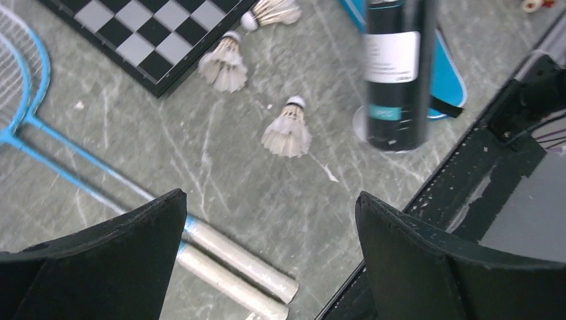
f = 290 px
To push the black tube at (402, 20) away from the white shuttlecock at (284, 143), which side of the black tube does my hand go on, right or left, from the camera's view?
left
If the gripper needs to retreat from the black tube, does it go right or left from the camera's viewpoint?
left
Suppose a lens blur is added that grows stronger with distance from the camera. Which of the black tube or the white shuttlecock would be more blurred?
the white shuttlecock
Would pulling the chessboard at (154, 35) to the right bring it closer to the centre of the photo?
yes
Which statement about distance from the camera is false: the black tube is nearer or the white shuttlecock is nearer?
the white shuttlecock is nearer
